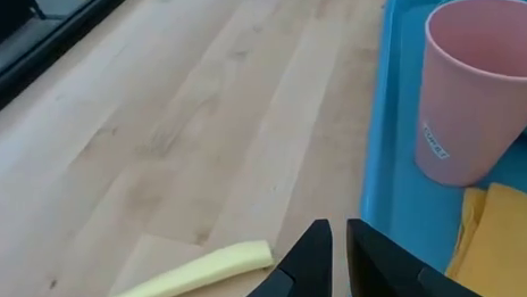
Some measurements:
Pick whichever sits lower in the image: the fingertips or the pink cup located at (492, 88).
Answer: In the image, the fingertips appear lower than the pink cup located at (492, 88).
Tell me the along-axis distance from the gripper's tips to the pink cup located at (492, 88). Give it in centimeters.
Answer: Along where the gripper points, the separation between its tips and the pink cup located at (492, 88) is 9.9 centimeters.
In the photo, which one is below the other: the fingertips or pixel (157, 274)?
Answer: Pixel (157, 274) appears below the fingertips in the photo.
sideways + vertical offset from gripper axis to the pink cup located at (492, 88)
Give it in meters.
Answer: Aligning the claw with the pink cup located at (492, 88) in the tool frame takes 0.091 meters to the right and 0.028 meters up.
